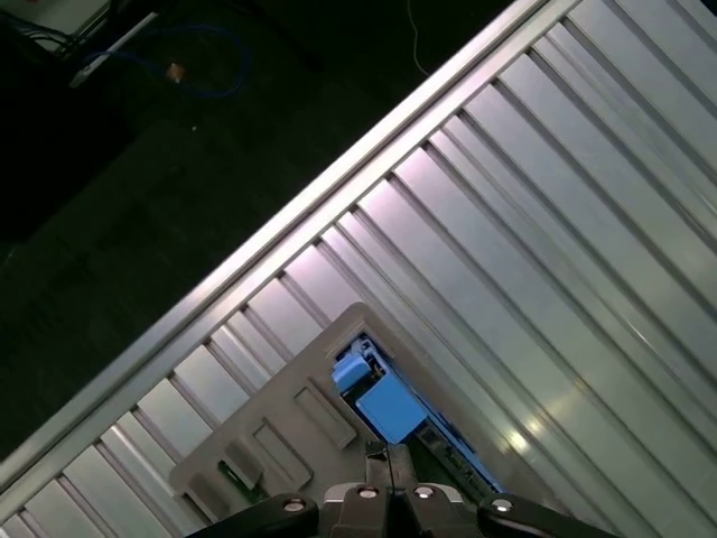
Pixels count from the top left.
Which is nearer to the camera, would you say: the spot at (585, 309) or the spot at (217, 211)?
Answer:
the spot at (585, 309)
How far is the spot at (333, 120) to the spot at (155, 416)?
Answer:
98.3 centimeters
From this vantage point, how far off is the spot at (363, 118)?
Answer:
117.7 centimeters
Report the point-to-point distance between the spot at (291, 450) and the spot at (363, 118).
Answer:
100.4 centimeters
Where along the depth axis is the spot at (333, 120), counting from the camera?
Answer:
117.7 centimeters
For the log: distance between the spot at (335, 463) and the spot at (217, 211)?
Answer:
94.6 centimeters
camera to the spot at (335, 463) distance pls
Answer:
34.1 centimeters
